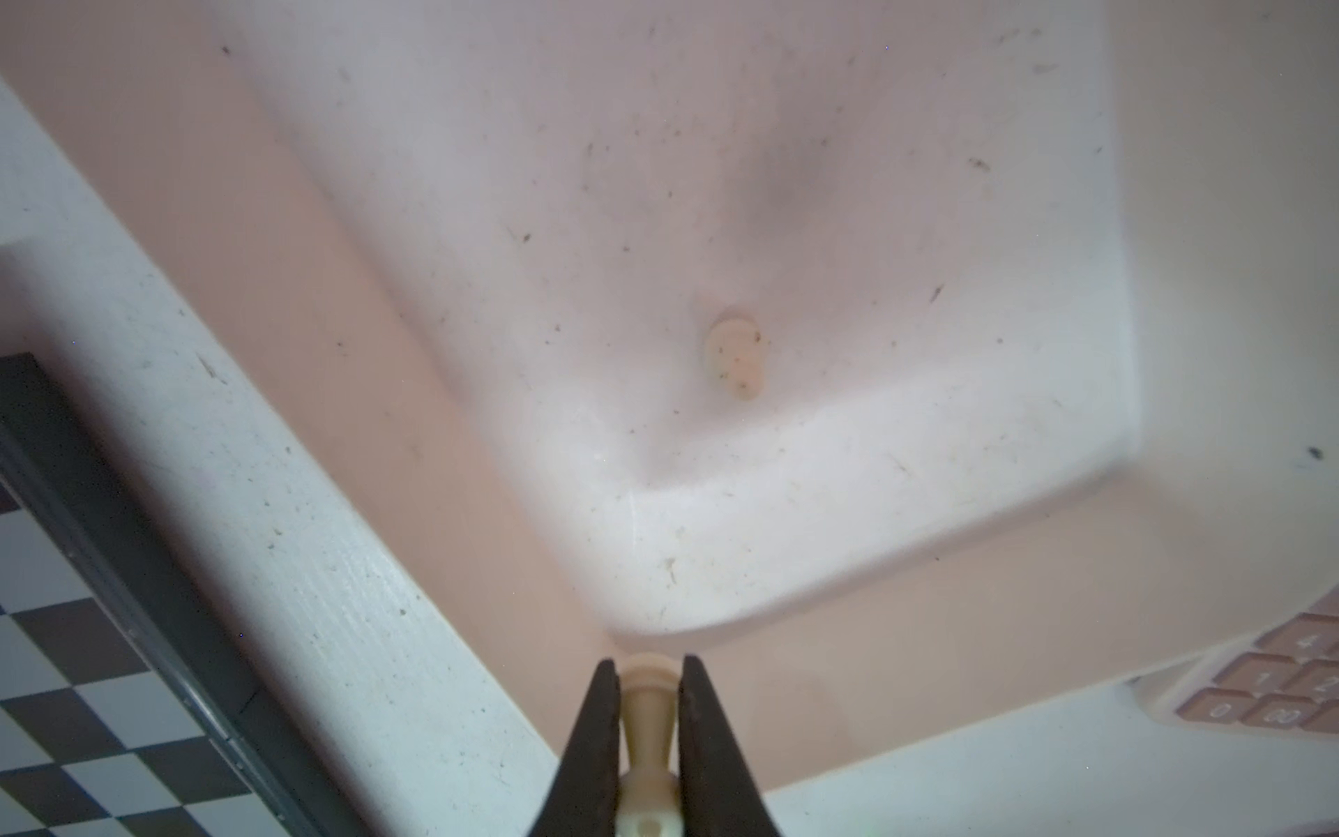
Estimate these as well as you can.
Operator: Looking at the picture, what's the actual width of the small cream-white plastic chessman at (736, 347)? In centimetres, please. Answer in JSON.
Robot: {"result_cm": 1.5}
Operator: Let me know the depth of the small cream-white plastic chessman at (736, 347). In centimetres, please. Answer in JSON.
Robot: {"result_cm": 11.5}
